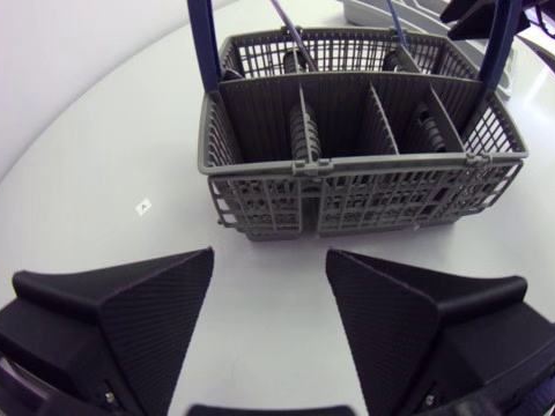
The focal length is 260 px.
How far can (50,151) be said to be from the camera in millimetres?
334

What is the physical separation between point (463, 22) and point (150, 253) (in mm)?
416

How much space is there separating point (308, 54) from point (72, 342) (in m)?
0.224

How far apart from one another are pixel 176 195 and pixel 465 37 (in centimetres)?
37.0

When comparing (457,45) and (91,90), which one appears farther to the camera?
(91,90)

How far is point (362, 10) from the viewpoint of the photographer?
351 mm

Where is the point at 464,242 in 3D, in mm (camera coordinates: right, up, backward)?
(185, -37, -212)

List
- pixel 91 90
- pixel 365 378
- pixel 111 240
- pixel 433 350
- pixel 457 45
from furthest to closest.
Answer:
pixel 91 90
pixel 457 45
pixel 111 240
pixel 365 378
pixel 433 350

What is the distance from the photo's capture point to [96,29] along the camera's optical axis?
0.336m

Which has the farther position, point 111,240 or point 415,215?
point 111,240

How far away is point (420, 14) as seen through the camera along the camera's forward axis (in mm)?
332

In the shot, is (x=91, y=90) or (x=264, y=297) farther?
(x=91, y=90)

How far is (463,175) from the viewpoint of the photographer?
140mm

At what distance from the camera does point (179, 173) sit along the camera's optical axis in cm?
27.7

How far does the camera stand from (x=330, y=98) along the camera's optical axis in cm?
17.5

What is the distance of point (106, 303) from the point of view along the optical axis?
0.037m

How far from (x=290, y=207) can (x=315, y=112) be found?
73 millimetres

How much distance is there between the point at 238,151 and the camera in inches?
8.19

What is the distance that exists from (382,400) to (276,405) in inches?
6.17

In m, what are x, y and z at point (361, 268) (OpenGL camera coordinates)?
(0.026, -0.019, -0.077)

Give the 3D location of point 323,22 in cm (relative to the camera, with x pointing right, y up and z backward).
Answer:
(9.1, 35.4, -40.7)

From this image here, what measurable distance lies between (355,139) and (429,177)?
82 mm

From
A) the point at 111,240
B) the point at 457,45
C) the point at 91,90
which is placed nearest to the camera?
the point at 111,240
